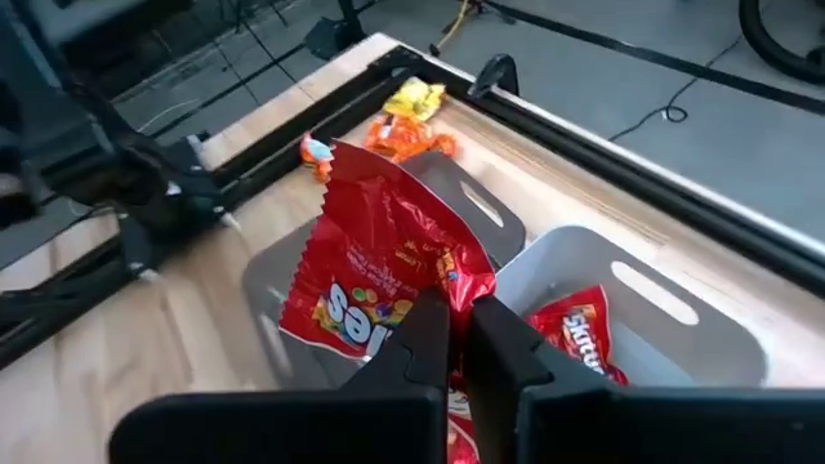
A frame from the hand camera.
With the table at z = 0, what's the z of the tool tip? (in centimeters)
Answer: 22 centimeters
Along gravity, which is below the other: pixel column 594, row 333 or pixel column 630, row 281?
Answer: pixel column 594, row 333
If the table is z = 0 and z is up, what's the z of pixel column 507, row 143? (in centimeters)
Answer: 0 centimeters
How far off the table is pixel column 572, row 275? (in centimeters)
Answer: 4 centimeters
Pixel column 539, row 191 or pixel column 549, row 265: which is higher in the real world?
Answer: pixel column 549, row 265
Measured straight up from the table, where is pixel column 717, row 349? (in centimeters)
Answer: 5 centimeters
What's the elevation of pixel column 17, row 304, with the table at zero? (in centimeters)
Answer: 5 centimeters
